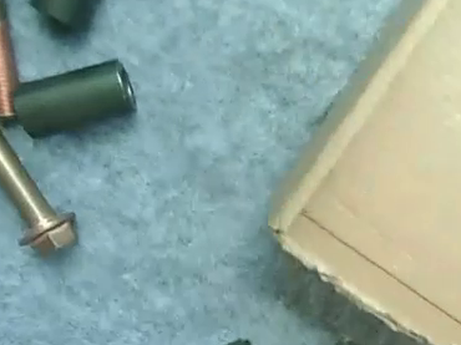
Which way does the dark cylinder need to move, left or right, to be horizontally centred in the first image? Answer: right
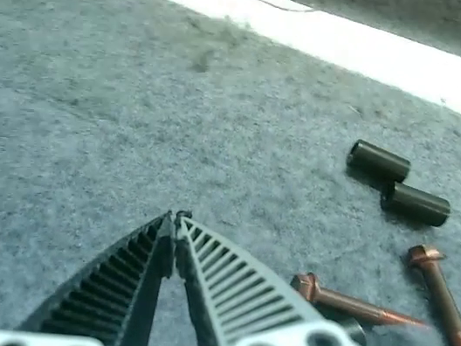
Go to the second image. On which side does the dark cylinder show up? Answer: right
